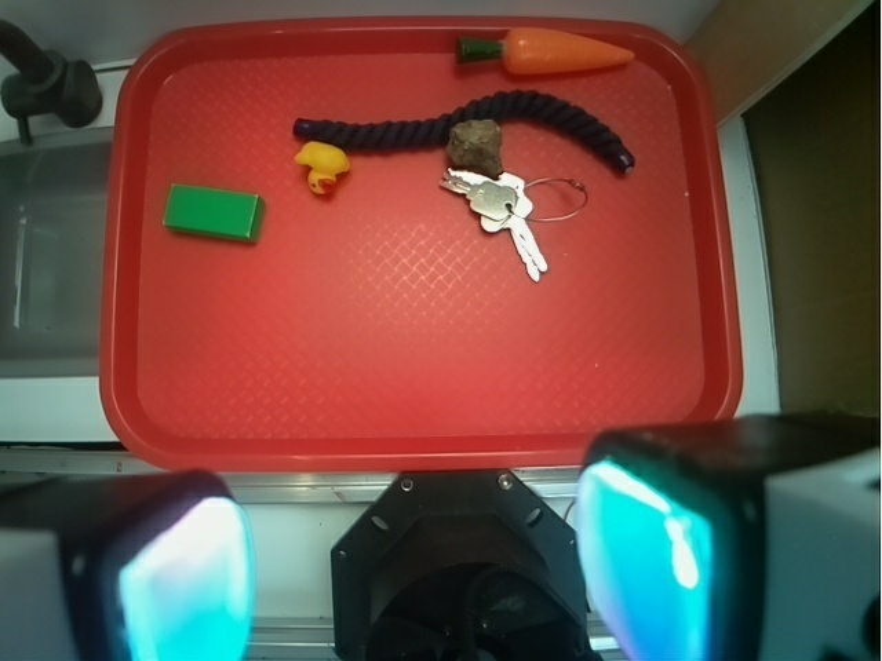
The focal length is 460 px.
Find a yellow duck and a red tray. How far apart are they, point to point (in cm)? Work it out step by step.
Yellow duck: pixel (321, 165), depth ≈ 27.9 cm
Red tray: pixel (414, 398), depth ≈ 28.9 cm
Offset across the image ≈ 15.6 cm
Depth offset = 28.9 - 27.9 = 1.0 cm
Straight-line distance = √(offset across the image² + depth offset²) = √(15.6² + 1.0²) = 15.6 cm
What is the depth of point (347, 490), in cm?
28.6
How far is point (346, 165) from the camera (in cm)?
28.7
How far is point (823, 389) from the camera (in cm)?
27.0
